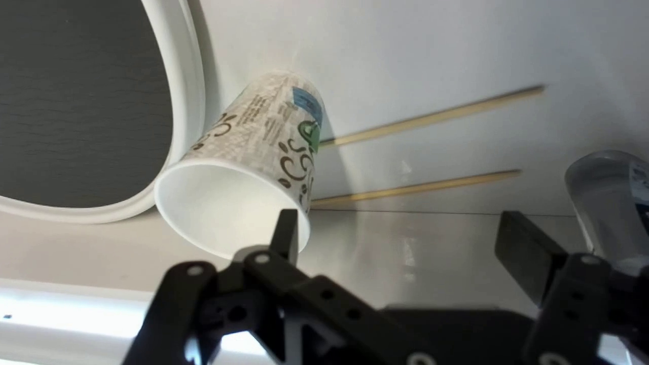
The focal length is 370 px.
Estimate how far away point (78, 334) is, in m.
0.420
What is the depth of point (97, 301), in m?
0.363
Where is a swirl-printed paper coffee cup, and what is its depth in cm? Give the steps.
Position in the image: (210, 199)
Endpoints: (198, 246), (322, 118)
Apparent size = sqrt((322 - 198)**2 + (246 - 118)**2) = 178 px
True size ~ 11.8 cm
Depth = focal length * true size / apparent size = 370 * 11.8 / 178 = 24.5 cm
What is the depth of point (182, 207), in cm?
22.4
